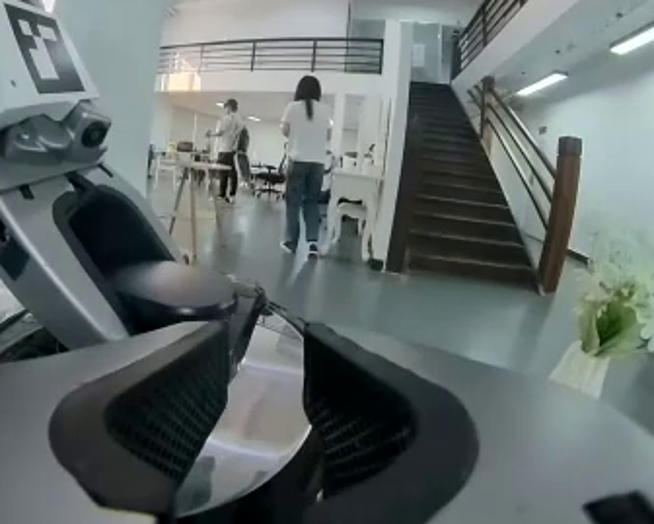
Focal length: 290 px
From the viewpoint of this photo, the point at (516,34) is 248 cm away.
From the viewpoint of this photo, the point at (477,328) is 186 cm away.
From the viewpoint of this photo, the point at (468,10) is 491 cm away.
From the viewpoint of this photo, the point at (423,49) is 563 cm away.
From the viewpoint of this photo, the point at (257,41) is 516 cm away.
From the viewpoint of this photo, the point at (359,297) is 208 cm away.
